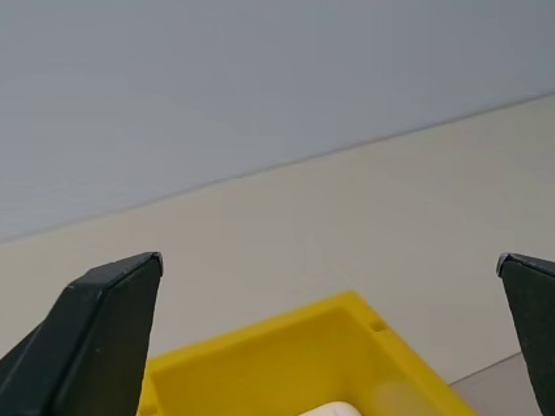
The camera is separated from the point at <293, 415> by 11 inches.
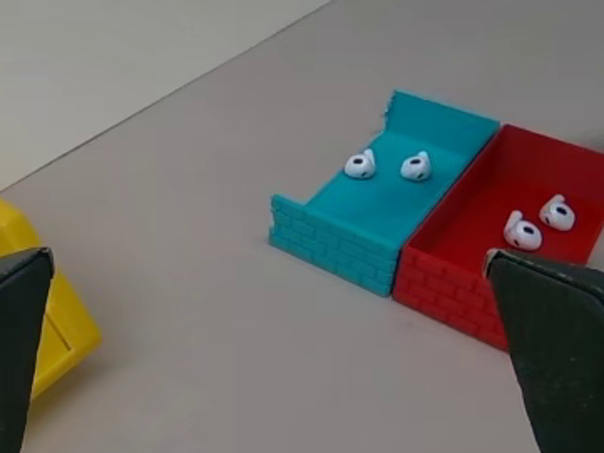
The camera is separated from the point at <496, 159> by 16 inches.
